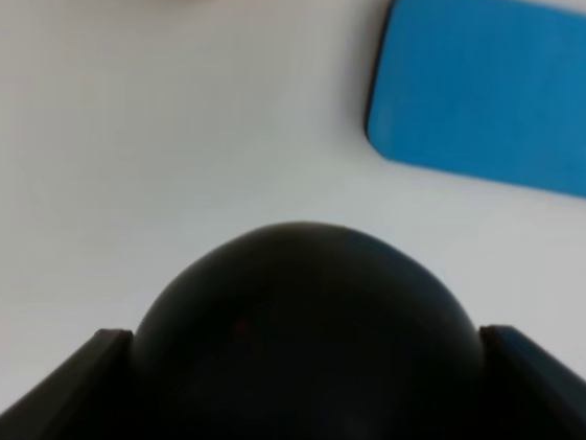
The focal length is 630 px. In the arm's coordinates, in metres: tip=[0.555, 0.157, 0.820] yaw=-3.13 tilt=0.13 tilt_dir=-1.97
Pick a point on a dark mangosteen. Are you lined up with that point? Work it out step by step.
Dark mangosteen: at (304, 318)
Where the gripper would land: (278, 213)
Error right in the image ≈ -0.003 m
Error up in the image ≈ 0.026 m (as if seen from straight overhead; perspective puts the point's pixel below the landing spot)
Image right, in the arm's axes = (cos(yaw), sin(yaw)) = (cos(-3.13), sin(-3.13)) = (-1.000, -0.012)
Image up, in the arm's axes = (-sin(yaw), cos(yaw)) = (0.012, -1.000)
Move = error right × image right + error up × image up = -0.003 × (-1.000, -0.012) + 0.026 × (0.012, -1.000) = (0.003, -0.026) m
Target = tip + move = (0.555, 0.157) + (0.003, -0.026) = (0.558, 0.131) m
Distance to move = √(0.003² + (-0.026)²) = 0.026 m
Lined up (within 0.02 m)? 0.026 ≥ 0.02, so no
